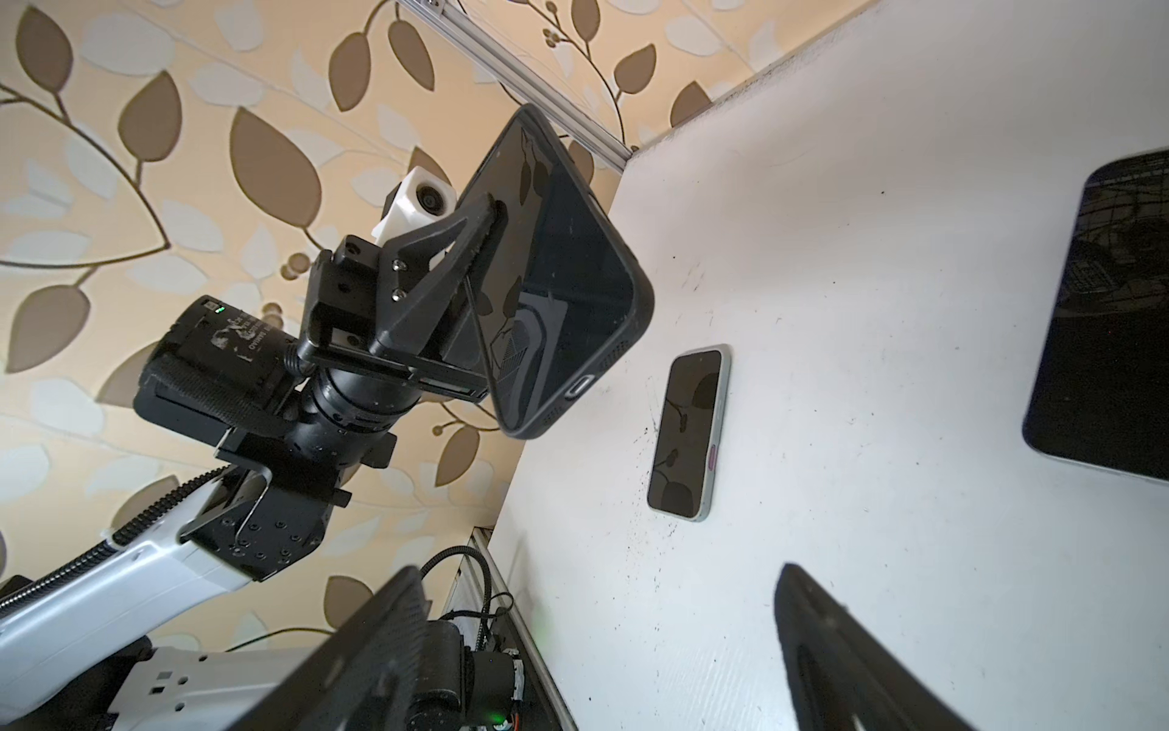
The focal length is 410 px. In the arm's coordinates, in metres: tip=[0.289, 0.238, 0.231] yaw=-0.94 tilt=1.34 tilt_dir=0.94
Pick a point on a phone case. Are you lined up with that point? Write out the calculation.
Phone case: pixel (724, 348)
Going straight down, the gripper lands at: (956, 662)
Offset right in the picture ≈ -0.072 m
Offset up in the picture ≈ 0.242 m
Picture right, in the arm's axes = (cos(yaw), sin(yaw)) = (cos(-0.94), sin(-0.94)) = (0.590, -0.808)
Picture up, in the arm's axes = (-sin(yaw), cos(yaw)) = (0.808, 0.590)
Move = offset right × picture right + offset up × picture up = -0.072 × (0.590, -0.808) + 0.242 × (0.808, 0.590) = (0.153, 0.201) m
New position = tip + move = (0.289, 0.238) + (0.153, 0.201) = (0.442, 0.439) m
Length of the move = √(0.153² + 0.201²) = 0.253 m
Lined up (within 0.02 m)? 0.253 ≥ 0.02, so no
